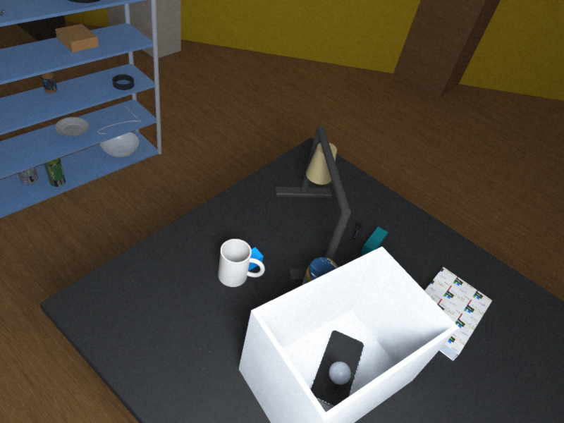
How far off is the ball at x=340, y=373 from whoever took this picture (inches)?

Depth: 34.1 in.

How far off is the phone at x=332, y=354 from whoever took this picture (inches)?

Depth: 36.8 in.

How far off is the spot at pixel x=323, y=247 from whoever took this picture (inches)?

Depth: 45.2 in.

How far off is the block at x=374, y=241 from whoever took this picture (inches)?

Depth: 45.0 in.

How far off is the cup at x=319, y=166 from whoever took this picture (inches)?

Depth: 43.5 in.

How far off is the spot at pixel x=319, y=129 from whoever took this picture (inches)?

Depth: 43.3 in.

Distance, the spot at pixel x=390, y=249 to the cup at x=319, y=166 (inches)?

11.5 in

